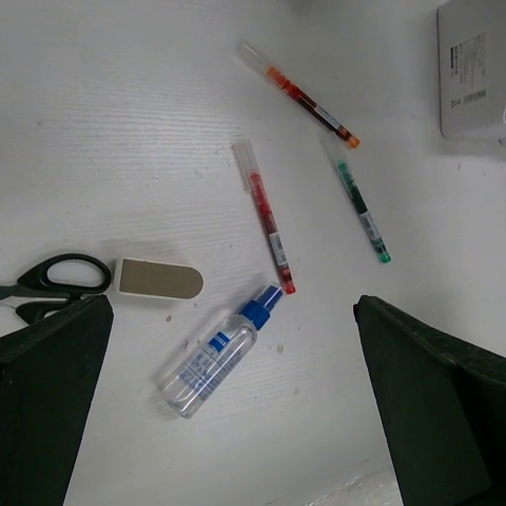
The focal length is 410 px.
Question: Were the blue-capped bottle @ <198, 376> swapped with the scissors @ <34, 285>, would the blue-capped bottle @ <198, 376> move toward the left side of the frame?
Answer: yes

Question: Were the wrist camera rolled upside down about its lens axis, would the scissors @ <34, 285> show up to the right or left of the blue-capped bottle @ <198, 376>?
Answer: right

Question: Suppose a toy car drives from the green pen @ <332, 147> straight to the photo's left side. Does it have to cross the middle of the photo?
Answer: yes

